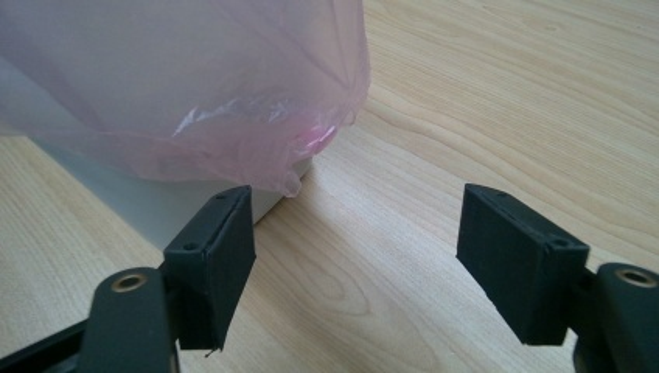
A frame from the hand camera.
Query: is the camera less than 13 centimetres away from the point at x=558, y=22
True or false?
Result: false
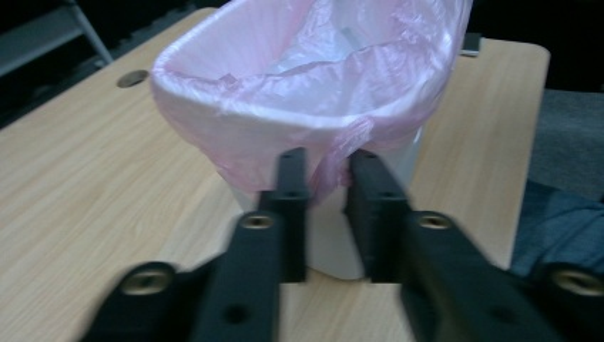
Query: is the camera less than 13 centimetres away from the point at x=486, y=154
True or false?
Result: false
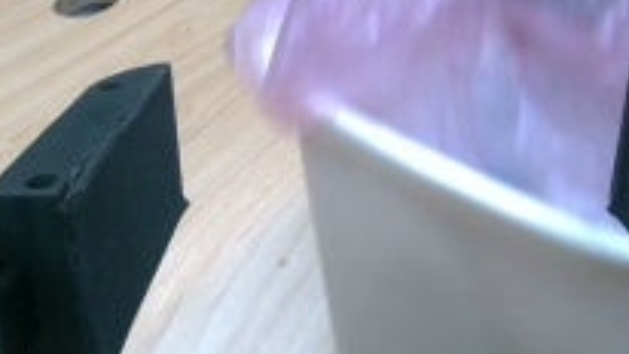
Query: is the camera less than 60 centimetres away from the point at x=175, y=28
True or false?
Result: true
